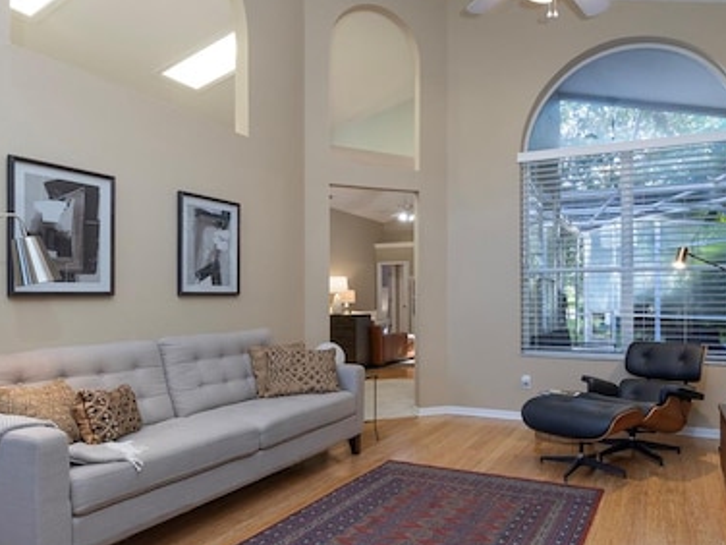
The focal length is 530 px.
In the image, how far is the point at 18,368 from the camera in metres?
2.65

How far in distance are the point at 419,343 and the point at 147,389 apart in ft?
8.40

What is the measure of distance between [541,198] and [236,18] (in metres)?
2.86

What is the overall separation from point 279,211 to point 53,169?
5.56ft

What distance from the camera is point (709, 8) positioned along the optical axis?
4.11m

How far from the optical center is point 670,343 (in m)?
3.88

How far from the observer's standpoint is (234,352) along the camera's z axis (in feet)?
12.2

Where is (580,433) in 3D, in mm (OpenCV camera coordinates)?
(1300, 964, 2947)

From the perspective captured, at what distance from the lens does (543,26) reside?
15.6 ft

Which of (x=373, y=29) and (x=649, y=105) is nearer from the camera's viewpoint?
(x=649, y=105)

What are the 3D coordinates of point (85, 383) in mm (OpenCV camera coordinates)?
(-1344, 562, 2846)

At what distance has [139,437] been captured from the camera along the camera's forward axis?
2676mm

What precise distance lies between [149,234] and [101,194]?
38cm

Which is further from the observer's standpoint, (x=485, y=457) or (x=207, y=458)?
(x=485, y=457)

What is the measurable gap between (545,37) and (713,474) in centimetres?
388

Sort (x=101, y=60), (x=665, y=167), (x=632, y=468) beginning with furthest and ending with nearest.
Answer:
(x=101, y=60) → (x=665, y=167) → (x=632, y=468)

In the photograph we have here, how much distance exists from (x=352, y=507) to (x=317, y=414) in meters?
0.69

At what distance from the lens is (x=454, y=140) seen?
5.15 meters

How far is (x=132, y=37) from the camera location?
17.9ft

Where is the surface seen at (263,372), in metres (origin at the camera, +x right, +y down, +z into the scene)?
(-0.64, 0.68, 3.67)

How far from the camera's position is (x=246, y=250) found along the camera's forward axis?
4.17 metres

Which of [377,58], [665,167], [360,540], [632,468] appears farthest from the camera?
[377,58]

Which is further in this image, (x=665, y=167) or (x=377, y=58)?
(x=377, y=58)
